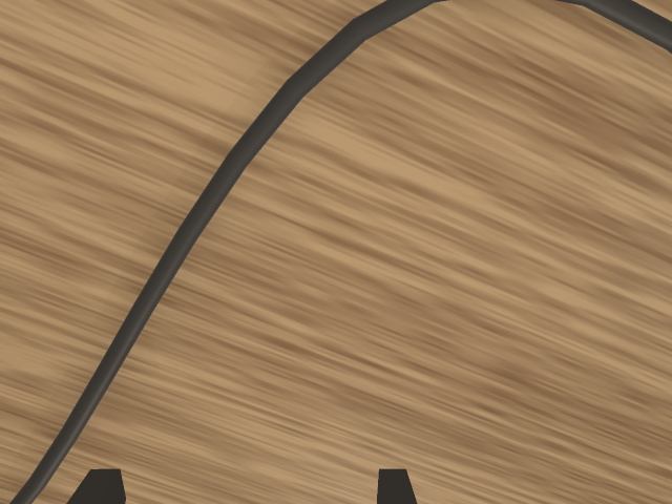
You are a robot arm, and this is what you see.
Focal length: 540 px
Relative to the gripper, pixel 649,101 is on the right.
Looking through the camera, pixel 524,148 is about fifteen centimetres away.
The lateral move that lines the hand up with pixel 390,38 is four centimetres to the right.
